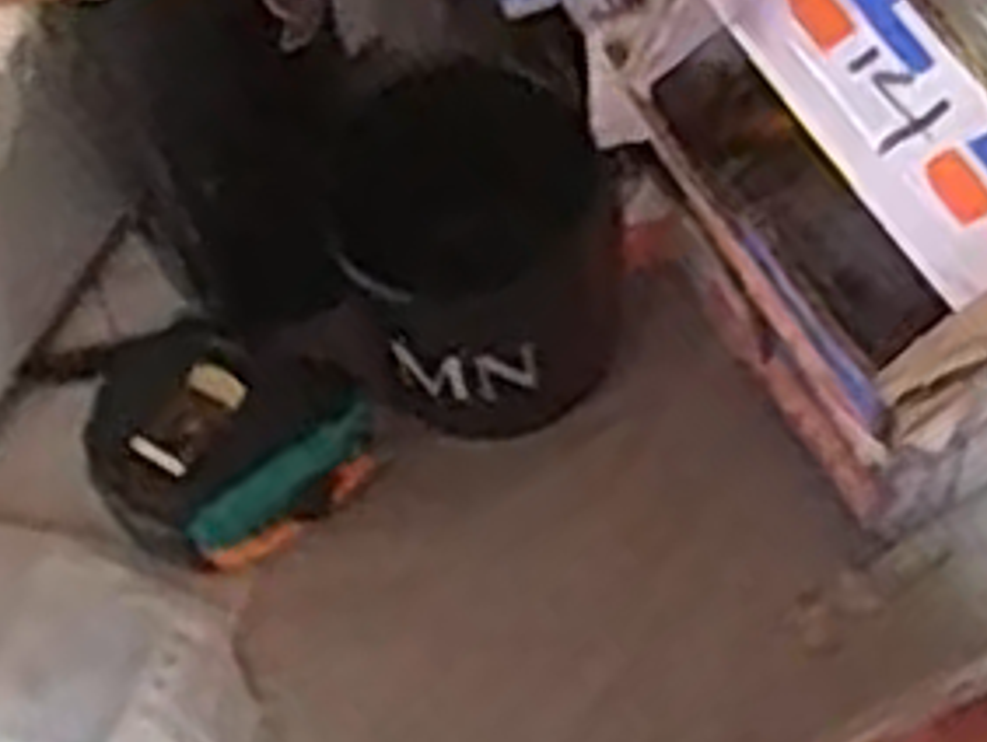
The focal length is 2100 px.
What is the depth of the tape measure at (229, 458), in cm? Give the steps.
Edges: (83, 444), (374, 444)
True size ≈ 9.0 cm
Size in the image = 374 − 83 = 291 px
Depth = focal length × true size ÷ size in the image = 2100 × 9.0 ÷ 291 = 64.9 cm
